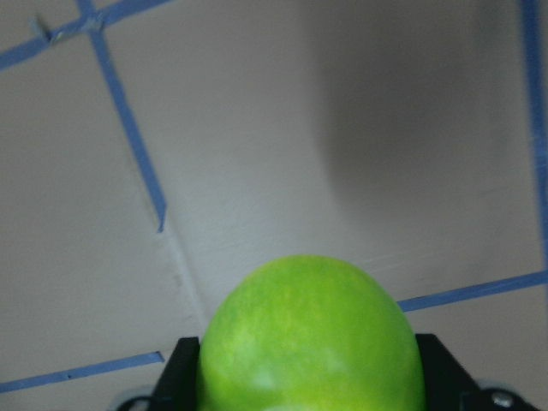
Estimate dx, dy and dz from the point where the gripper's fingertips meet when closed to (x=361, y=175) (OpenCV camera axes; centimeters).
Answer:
(4.9, -8.0, 12.1)

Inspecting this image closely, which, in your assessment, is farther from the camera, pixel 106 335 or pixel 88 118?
pixel 106 335

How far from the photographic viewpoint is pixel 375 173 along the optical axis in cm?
28.0

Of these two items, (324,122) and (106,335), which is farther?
(106,335)

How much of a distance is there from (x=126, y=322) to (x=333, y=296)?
0.27 metres

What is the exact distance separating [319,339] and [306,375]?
0.036 ft

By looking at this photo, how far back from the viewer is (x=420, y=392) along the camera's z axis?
0.426ft

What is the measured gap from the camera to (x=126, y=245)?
319 mm

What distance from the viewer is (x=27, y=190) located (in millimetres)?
312

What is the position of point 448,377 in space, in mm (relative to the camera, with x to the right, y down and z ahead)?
(52, 51, 119)

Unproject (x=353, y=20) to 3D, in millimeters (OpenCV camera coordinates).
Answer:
(49, -118, 250)

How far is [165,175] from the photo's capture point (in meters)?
0.30

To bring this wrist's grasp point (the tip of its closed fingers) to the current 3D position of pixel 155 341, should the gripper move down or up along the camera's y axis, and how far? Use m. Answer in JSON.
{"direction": "down", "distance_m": 0.060}

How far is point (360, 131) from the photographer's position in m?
0.27

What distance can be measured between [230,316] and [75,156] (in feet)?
0.73

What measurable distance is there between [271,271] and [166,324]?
23.1cm

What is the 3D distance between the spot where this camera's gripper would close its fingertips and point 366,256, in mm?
154

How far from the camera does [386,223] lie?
291 millimetres

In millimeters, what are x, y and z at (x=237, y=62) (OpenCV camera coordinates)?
(-25, -97, 265)

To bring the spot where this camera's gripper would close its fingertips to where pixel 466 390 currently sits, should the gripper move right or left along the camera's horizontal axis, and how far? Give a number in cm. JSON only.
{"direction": "right", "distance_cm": 4.1}

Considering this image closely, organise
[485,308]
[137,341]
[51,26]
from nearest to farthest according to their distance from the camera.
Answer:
[51,26], [485,308], [137,341]

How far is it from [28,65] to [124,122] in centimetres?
7.7

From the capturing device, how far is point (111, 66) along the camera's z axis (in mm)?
275

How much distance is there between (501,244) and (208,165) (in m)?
0.22

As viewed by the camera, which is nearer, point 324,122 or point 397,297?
point 324,122

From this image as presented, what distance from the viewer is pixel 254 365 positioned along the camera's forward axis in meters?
0.12

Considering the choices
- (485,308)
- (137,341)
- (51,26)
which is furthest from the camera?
(137,341)
